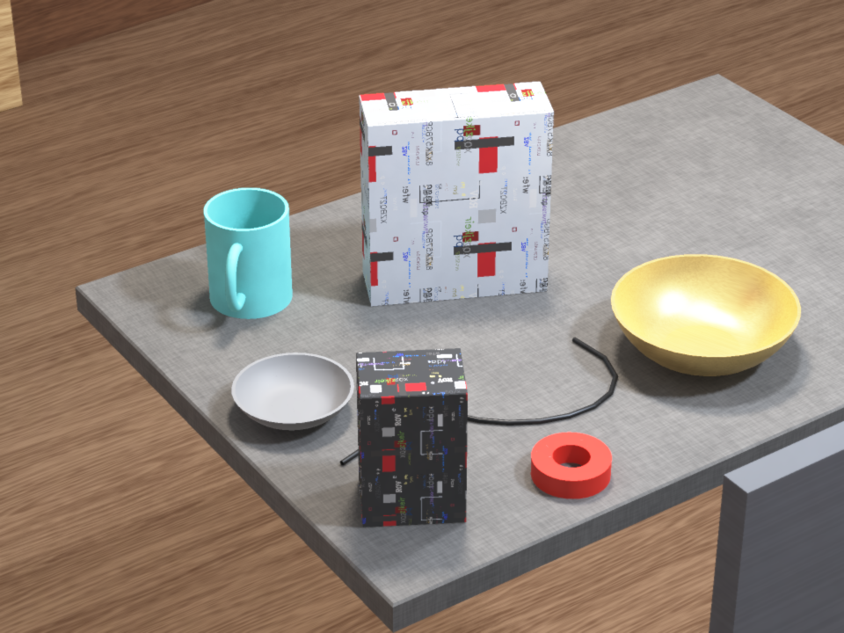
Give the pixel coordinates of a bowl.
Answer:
[293, 390]

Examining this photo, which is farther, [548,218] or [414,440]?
[548,218]

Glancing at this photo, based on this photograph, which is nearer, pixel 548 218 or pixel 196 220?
pixel 548 218

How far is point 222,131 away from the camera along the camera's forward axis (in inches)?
167.39

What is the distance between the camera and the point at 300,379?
1870mm

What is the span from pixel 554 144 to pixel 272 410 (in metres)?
0.56

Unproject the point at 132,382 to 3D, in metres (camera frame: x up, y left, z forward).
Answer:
(-0.111, 0.484, 3.514)

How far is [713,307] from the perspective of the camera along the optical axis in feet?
6.43

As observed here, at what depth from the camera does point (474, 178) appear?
6.313ft

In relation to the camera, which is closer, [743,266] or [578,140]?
[743,266]

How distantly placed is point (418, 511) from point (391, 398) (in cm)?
11.5

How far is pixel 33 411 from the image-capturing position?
344.6cm

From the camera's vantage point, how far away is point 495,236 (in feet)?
6.44

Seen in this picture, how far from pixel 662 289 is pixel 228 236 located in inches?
15.95

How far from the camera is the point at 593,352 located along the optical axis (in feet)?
6.28

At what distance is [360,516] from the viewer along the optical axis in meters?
1.72

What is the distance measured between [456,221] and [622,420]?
0.26 m

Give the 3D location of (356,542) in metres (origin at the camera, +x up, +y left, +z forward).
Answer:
(-0.181, 0.053, 1.693)
